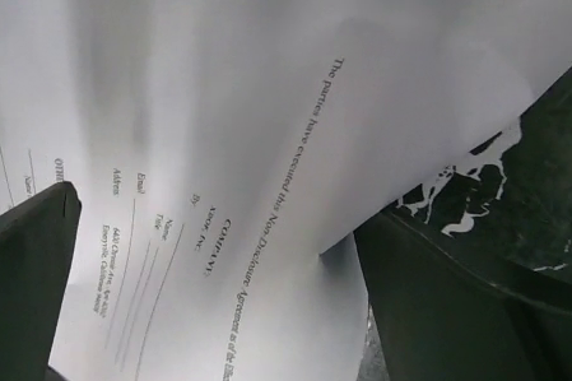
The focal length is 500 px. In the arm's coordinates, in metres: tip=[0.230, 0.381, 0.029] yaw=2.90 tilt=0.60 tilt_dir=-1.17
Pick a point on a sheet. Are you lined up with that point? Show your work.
Sheet: at (241, 68)
Going straight down, the gripper lands at: (228, 186)
Offset right in the picture ≈ 0.004 m
Offset up in the picture ≈ 0.040 m
Picture right, in the arm's axes = (cos(yaw), sin(yaw)) = (cos(2.90), sin(2.90)) = (-0.971, 0.239)
Picture up, in the arm's axes = (-sin(yaw), cos(yaw)) = (-0.239, -0.971)
Move = offset right × picture right + offset up × picture up = 0.004 × (-0.971, 0.239) + 0.040 × (-0.239, -0.971) = (-0.013, -0.038) m
Target = tip + move = (0.230, 0.381) + (-0.013, -0.038) = (0.217, 0.343) m
Length of the move = √((-0.013)² + (-0.038)²) = 0.040 m
Lined up (within 0.02 m)? 0.040 ≥ 0.02, so no
